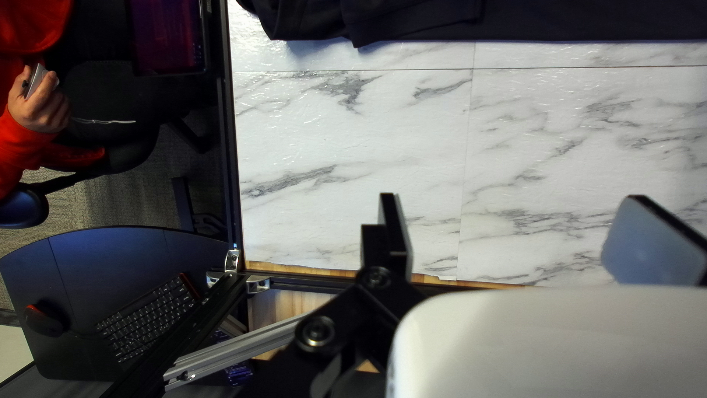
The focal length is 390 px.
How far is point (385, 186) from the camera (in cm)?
51.6
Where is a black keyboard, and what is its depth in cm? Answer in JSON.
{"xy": [131, 329], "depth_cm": 88.3}
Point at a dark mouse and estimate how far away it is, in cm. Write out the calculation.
Pixel: (40, 321)
Endpoints: (24, 313), (64, 331)
Apparent span = √((64 − 24)² + (331 − 313)²) = 44 px
True span ≈ 9.8 cm
Distance = focal length × true span / apparent span = 390 × 9.8 / 44 = 86.9 cm
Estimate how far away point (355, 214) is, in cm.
53.4
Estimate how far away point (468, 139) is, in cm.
48.4
